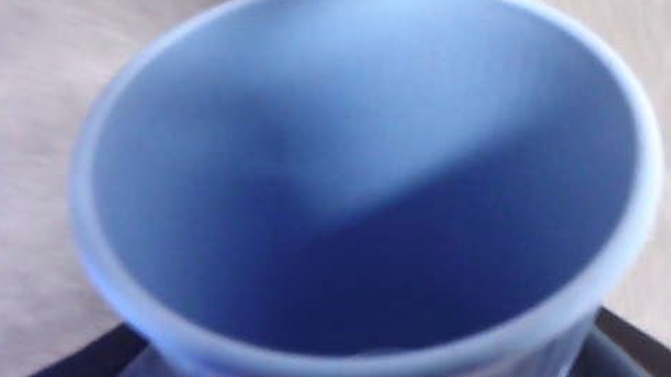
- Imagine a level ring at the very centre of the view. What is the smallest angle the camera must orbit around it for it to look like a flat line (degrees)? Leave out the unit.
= 54
